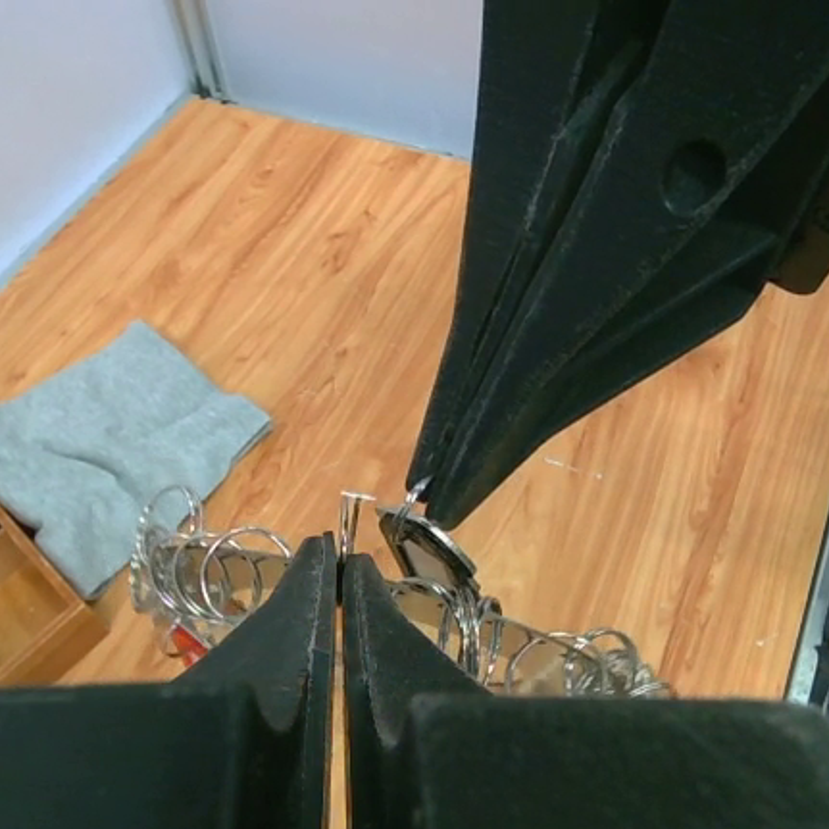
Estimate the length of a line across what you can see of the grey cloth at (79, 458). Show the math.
Real size: about 17.5 cm
Endpoints: (15, 516), (187, 362)
Size in the image = sqrt((187 - 15)^2 + (516 - 362)^2) = 231 px
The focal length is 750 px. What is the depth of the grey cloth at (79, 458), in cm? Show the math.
Depth = focal length * real size / size in the image = 750 * 17.5 / 231 = 56.8 cm
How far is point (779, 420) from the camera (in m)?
0.541
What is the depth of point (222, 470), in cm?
55.6
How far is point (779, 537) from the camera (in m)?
0.494
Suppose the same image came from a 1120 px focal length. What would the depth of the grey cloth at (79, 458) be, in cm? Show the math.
Depth = focal length * real size / size in the image = 1120 * 17.5 / 231 = 84.8 cm
